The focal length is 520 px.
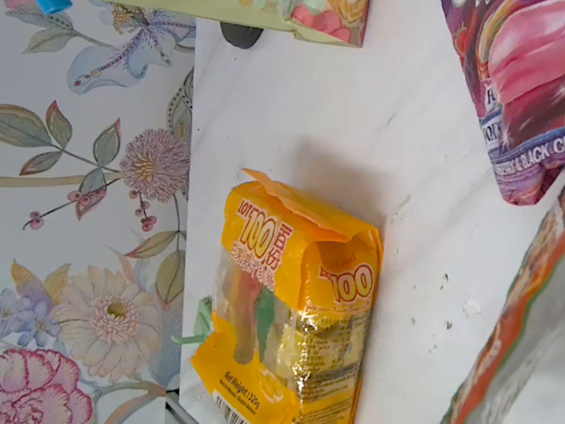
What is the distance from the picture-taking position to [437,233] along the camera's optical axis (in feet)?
0.93

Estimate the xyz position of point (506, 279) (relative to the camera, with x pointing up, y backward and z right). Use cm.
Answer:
(-3.2, -23.4, 10.8)

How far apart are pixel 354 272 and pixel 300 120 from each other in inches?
6.51

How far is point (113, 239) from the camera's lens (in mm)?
761

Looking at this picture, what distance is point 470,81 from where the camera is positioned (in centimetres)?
21.4

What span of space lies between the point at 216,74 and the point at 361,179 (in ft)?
1.12

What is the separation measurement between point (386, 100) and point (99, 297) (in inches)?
21.07

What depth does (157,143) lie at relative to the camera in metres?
0.78

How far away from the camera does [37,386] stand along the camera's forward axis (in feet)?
2.41

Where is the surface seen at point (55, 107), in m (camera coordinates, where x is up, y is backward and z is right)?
(0.123, -0.733, -0.258)

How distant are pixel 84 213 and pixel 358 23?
50.3 centimetres

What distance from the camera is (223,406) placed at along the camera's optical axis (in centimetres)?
39.5

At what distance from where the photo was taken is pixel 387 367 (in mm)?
324

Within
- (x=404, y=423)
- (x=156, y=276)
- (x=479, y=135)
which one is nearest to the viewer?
(x=479, y=135)

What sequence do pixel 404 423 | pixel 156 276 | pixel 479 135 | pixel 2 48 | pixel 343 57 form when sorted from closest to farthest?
pixel 479 135 < pixel 404 423 < pixel 343 57 < pixel 2 48 < pixel 156 276

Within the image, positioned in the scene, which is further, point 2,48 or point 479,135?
point 2,48

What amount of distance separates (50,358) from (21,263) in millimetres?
112

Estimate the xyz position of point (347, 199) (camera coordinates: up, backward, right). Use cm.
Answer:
(0.9, -37.4, 4.8)

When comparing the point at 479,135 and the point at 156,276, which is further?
the point at 156,276

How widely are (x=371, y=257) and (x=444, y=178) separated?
2.97 inches

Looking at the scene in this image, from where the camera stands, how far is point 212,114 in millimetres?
655

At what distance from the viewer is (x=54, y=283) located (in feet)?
2.42
